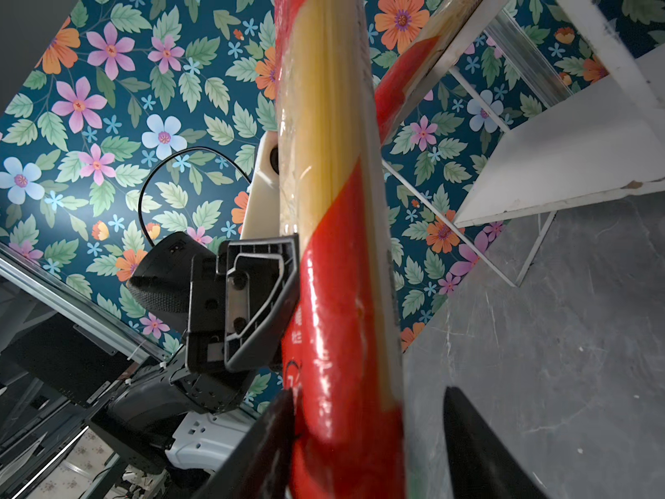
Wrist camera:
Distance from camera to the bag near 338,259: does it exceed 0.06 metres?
Yes

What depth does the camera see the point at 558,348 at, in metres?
Approximately 0.331 metres

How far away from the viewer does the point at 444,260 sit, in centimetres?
Approximately 67.9 centimetres

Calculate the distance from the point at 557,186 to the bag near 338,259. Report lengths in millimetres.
Approximately 301 millimetres

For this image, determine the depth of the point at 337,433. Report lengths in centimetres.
Approximately 7.5 centimetres

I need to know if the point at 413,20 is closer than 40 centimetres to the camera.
No

